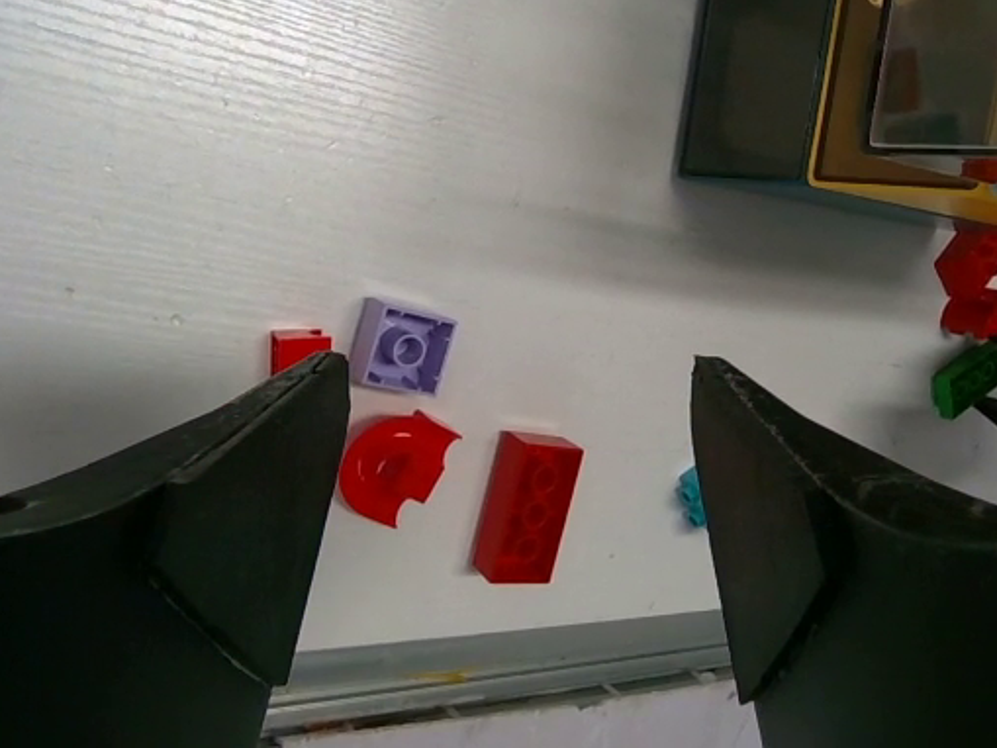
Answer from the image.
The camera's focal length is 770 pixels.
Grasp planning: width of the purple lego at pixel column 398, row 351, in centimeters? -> About 3.6 centimeters
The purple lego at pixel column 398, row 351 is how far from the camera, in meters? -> About 0.307 meters
